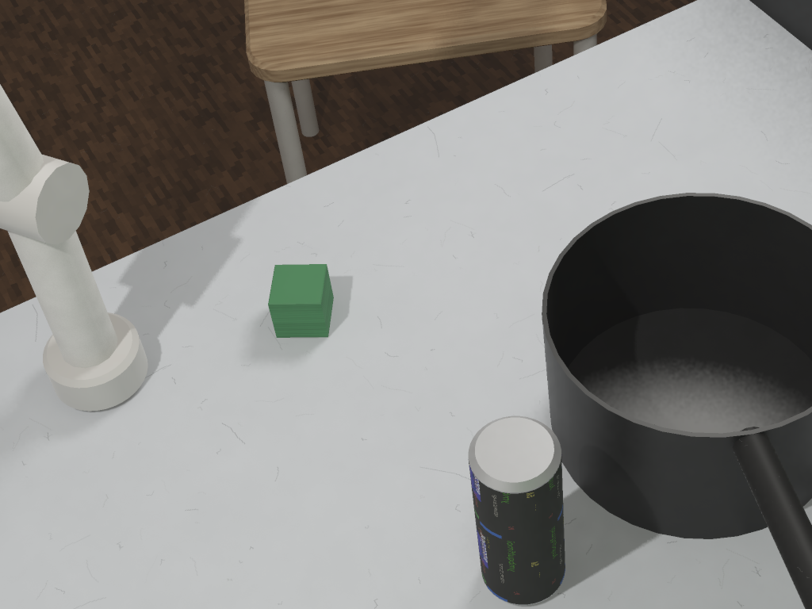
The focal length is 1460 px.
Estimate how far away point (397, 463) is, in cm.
99.2
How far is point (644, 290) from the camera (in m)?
1.033
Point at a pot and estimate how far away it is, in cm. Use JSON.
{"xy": [689, 359], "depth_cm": 102.1}
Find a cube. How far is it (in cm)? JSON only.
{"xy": [300, 300], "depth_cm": 104.6}
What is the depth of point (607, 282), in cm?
101.0
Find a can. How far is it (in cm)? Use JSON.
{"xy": [518, 508], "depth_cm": 82.5}
